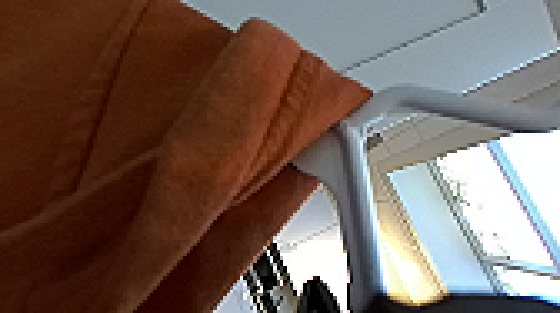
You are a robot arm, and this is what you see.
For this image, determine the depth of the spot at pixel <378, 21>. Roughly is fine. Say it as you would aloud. Forty centimetres
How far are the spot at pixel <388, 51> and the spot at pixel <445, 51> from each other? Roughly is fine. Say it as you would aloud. Eight centimetres
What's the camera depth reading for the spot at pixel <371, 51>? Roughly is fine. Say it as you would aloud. Forty-one centimetres
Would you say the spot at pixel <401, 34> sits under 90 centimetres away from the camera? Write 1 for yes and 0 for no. 1
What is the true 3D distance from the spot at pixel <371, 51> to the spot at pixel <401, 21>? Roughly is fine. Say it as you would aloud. Six centimetres
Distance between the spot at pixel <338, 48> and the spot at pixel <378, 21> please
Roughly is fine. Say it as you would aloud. Six centimetres
